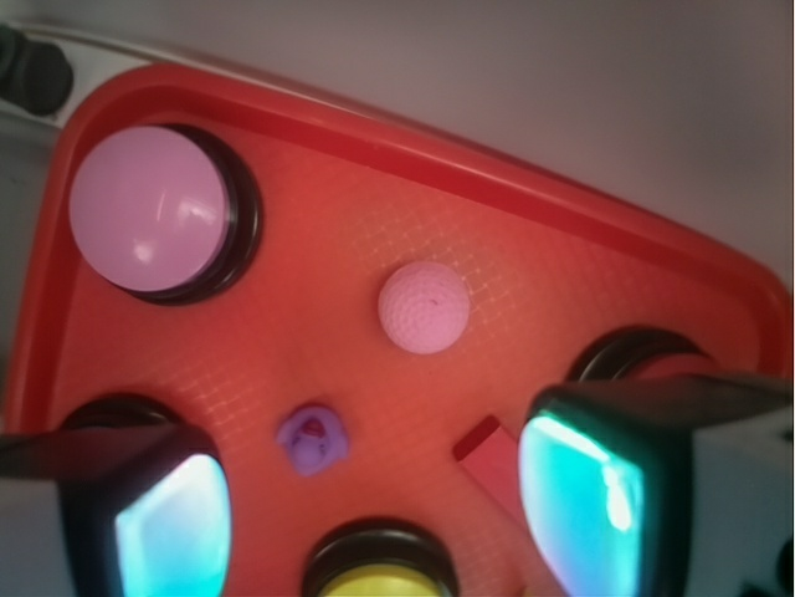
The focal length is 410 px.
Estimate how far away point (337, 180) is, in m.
0.203
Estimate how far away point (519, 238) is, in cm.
20.9
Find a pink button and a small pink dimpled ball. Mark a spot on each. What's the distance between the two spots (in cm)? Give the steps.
Pink button: at (150, 199), depth ≈ 16.9 cm
Small pink dimpled ball: at (424, 301), depth ≈ 17.6 cm
Gap across the image ≈ 12.3 cm
Depth gap = 17.6 - 16.9 = 0.7 cm
Straight-line distance = √(gap across the image² + depth gap²) = √(12.3² + 0.7²) = 12.3 cm
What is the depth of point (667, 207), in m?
0.210
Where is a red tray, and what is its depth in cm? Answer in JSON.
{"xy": [562, 264], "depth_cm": 21.1}
